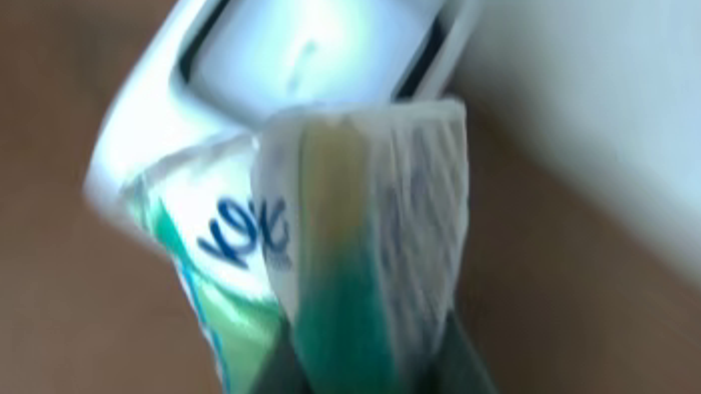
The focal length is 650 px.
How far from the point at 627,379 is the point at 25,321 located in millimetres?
268

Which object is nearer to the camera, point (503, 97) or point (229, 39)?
point (229, 39)

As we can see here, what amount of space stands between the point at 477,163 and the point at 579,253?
0.070 meters

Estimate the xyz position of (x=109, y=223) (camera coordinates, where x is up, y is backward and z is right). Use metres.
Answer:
(-0.010, -0.252, -0.093)

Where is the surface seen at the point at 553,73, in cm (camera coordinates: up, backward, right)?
(5.5, -28.4, 9.0)

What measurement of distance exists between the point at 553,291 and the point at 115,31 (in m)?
0.234

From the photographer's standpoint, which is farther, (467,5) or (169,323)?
(169,323)

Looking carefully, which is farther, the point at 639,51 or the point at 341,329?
the point at 639,51

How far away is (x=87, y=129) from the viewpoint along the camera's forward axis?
25.7cm

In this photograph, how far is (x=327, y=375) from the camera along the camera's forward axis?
0.244 ft

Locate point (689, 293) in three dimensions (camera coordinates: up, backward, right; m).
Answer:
(-0.051, -0.349, 0.180)

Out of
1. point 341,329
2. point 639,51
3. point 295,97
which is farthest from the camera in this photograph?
point 639,51

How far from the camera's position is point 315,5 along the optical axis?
212mm

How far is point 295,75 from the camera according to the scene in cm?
20.4

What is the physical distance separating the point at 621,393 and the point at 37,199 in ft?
0.900

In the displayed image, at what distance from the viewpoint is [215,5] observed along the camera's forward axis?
0.207m

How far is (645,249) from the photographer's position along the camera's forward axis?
0.345 meters

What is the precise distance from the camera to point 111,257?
25.0 centimetres

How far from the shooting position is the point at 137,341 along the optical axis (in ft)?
0.809

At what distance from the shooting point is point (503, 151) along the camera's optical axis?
0.328 metres

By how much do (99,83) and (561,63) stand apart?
0.194m

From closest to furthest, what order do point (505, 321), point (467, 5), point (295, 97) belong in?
point (295, 97) → point (467, 5) → point (505, 321)

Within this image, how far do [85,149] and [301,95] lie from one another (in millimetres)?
104
